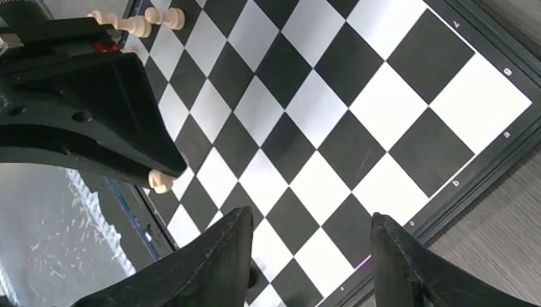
Figure out whether the point at 444,280 or the point at 31,48 is nearer the camera. Format: JSON
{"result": "point at 444,280"}
What's the distance from my viewpoint to the point at 154,42? (in millimetres) Format: JSON
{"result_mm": 392}
Range to the point at 22,43? (in millimetres) Format: JSON
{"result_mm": 221}
Tell me how far into the scene the point at 512,252 sits, measured from the camera. (in millimetres) Format: JSON
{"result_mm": 227}
Tell me whether the point at 398,119 is closer to the camera than the point at 193,83. Format: JSON
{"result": true}
Estimate the real-world distance between the point at 193,83 and the point at 31,48. (in millimetres) Format: JSON
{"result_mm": 142}
How far apart are the point at 22,43 and the point at 444,280 in real space, point to point? (in millimetres) Format: JSON
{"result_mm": 215}
